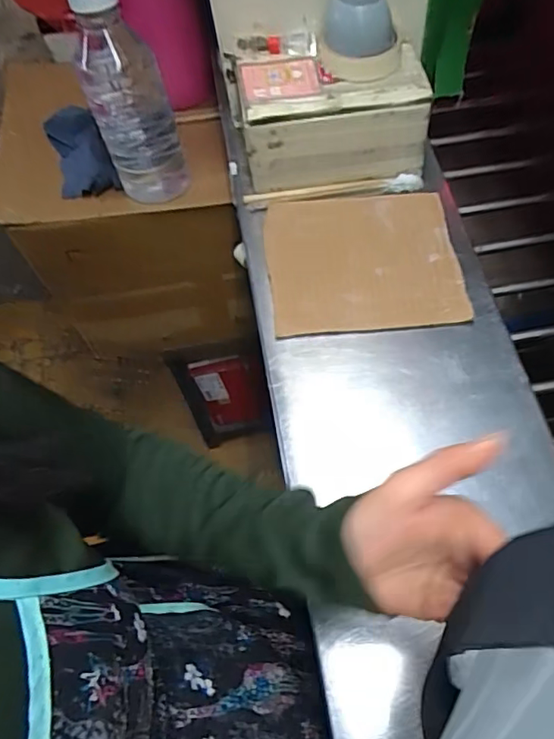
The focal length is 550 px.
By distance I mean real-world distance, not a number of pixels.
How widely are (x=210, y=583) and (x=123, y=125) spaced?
59.0 centimetres

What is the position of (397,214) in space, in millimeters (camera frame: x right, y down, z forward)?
(134, -163, 608)

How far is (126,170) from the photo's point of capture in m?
0.770

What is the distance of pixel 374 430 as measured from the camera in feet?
1.608

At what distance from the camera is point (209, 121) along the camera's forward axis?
2.851 feet

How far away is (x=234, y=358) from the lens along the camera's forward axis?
1.113m

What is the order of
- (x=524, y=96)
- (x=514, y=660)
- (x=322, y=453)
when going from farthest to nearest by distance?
(x=524, y=96) → (x=322, y=453) → (x=514, y=660)

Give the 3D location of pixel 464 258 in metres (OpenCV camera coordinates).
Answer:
(0.197, -0.112, 0.568)

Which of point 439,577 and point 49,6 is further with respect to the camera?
point 49,6

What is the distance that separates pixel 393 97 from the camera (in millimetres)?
585

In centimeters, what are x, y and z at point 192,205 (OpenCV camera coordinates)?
(-10.3, -20.5, 77.0)

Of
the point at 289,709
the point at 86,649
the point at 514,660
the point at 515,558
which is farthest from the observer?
the point at 289,709

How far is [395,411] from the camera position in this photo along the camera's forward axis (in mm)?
490

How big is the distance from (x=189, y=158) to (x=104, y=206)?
174 millimetres

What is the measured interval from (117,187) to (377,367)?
46.9 centimetres

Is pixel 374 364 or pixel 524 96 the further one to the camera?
pixel 524 96

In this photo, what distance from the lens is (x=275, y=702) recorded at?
39.9cm

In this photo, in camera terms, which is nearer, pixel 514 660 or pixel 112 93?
pixel 514 660

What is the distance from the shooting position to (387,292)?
1.786 feet

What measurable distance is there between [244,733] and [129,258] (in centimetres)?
65.5

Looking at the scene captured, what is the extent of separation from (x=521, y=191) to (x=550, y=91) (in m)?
0.243

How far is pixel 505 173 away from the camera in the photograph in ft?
2.328

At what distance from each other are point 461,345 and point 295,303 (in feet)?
0.540
